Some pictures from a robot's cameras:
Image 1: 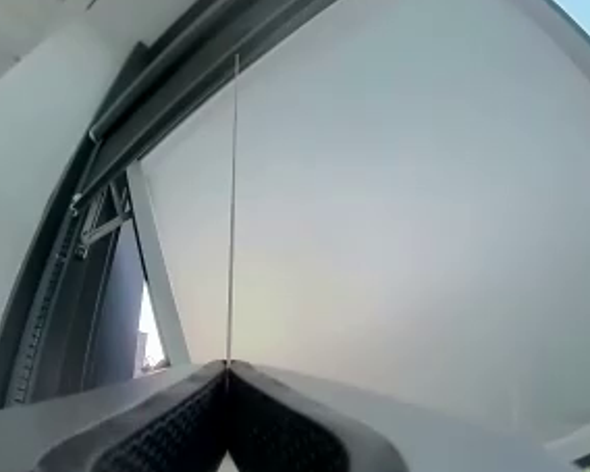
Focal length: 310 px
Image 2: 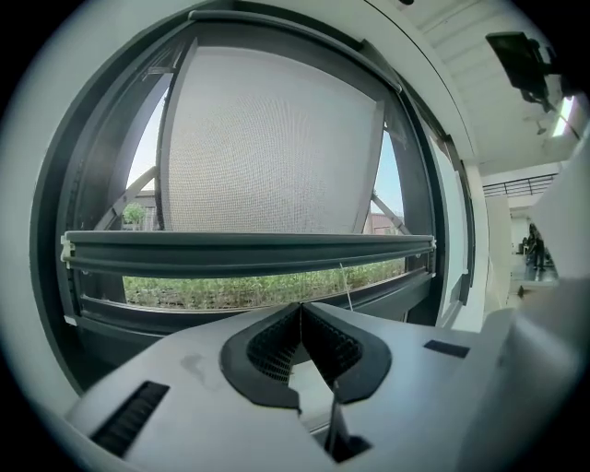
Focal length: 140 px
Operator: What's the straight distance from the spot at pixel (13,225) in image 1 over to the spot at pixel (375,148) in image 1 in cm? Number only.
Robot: 61.7
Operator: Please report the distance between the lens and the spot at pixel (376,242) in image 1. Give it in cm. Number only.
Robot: 44.0
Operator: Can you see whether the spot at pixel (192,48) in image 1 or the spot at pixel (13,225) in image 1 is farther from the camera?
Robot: spot at pixel (192,48) in image 1
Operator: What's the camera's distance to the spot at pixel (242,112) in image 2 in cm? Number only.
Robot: 33.3
